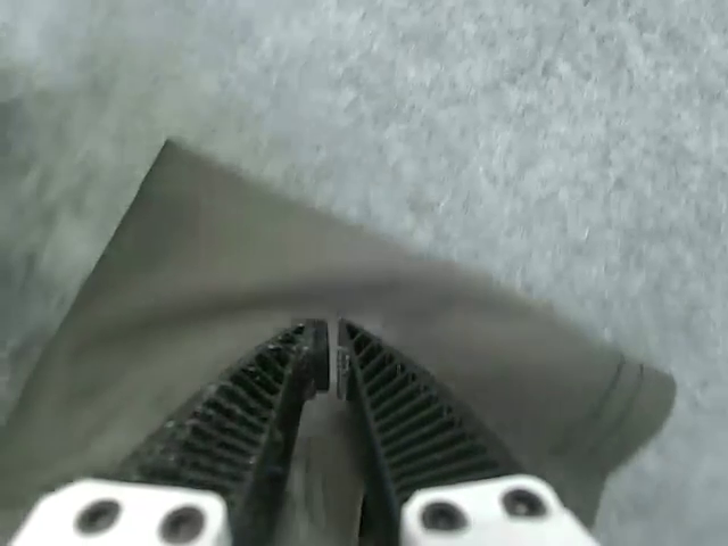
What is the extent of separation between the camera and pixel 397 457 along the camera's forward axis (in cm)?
8.9

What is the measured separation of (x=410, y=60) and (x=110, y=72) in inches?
4.15

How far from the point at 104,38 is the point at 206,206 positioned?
0.069 metres

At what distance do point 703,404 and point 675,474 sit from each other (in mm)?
30

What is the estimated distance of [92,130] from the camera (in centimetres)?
17.7

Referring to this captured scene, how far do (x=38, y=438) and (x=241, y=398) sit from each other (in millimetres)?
108

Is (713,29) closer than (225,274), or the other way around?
(225,274)

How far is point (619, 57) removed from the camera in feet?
0.660

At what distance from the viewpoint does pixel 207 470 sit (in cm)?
8.5

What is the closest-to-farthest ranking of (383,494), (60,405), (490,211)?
(383,494), (60,405), (490,211)

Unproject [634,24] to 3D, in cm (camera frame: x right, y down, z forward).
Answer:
(10.8, -9.4, 20.2)

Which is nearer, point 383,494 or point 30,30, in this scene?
point 383,494

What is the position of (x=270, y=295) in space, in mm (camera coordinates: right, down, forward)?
(-30, 10, 175)

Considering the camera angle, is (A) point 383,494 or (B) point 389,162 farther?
(B) point 389,162

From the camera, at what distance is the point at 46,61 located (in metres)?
0.176

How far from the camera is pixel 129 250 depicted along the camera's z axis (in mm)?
173

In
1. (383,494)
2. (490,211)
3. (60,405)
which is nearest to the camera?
(383,494)

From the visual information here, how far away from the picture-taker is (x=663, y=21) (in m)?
0.204

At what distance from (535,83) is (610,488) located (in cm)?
15.7

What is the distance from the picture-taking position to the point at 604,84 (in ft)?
0.657

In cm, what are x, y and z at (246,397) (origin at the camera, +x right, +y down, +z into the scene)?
(-2.2, 2.6, 10.2)

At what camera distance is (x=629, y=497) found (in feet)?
0.651

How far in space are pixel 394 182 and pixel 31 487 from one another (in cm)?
15.8
